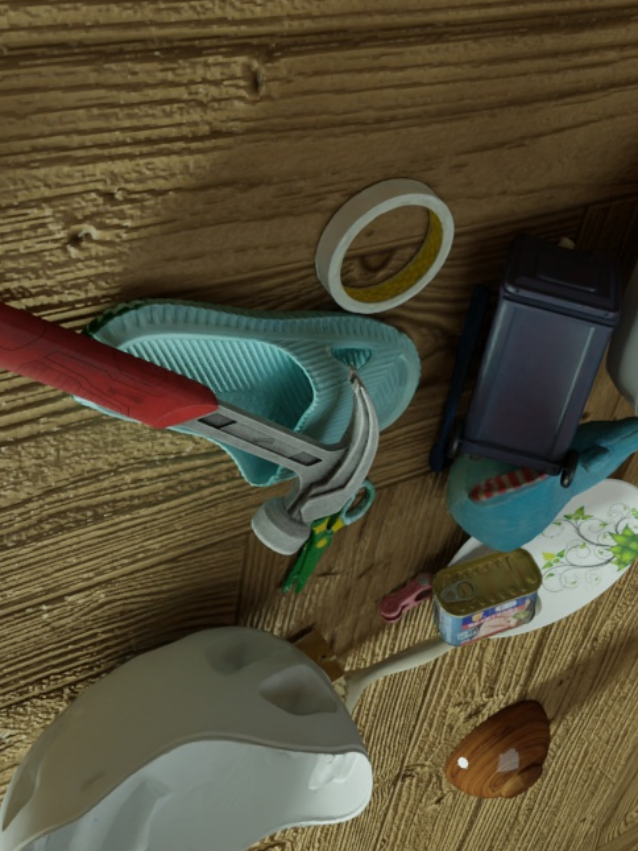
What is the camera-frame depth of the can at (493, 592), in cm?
110.8
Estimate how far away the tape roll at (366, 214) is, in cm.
78.1
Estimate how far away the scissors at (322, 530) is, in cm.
97.6
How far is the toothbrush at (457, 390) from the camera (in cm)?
93.6
